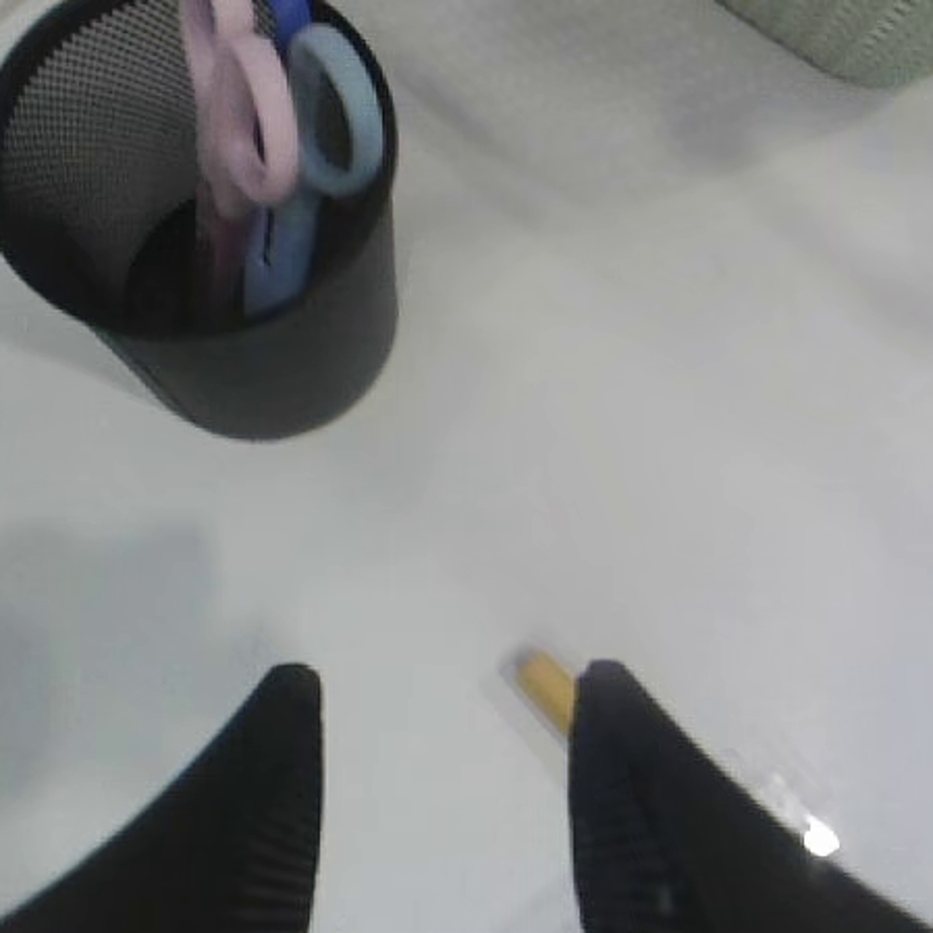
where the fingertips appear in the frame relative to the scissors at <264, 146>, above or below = Below.
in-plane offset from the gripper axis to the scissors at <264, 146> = Left by 3.6 cm / up by 5.9 cm.
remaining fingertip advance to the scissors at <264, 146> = 11.1 cm.
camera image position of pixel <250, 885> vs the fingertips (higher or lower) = Lower.
